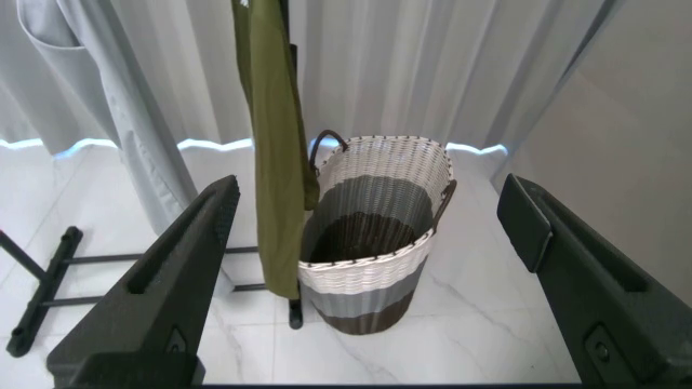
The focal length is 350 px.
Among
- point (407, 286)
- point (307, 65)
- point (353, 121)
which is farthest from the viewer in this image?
point (353, 121)

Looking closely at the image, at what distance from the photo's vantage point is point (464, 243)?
1.340 metres

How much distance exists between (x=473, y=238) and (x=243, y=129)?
3.488ft

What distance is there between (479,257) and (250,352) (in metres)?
0.862

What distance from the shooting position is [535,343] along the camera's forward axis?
1.087 meters

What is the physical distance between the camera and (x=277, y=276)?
2.090ft

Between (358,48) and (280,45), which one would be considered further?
(358,48)

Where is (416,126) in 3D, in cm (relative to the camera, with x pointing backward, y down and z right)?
(-155.5, -30.4, 32.7)

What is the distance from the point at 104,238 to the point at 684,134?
173.0 centimetres

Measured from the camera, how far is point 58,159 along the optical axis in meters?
1.409

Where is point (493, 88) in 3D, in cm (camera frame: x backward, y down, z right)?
(-146.5, -45.3, 63.4)

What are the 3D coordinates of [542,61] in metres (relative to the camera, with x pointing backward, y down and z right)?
(-1.397, -0.543, 0.805)

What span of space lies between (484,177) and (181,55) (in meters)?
1.370

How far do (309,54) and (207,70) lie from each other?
1.295 feet

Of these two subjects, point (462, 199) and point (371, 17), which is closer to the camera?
point (371, 17)

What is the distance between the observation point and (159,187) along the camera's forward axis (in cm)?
58.2

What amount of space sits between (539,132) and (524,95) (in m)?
0.239

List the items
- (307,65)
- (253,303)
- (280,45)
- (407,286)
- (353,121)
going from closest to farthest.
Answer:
(280,45)
(407,286)
(253,303)
(307,65)
(353,121)

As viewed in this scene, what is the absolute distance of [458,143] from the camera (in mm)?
1679

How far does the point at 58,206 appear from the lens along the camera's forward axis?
124.8cm

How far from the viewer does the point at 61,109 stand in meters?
1.364

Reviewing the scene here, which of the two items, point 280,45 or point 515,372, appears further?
point 515,372

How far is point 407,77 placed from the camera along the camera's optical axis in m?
1.364
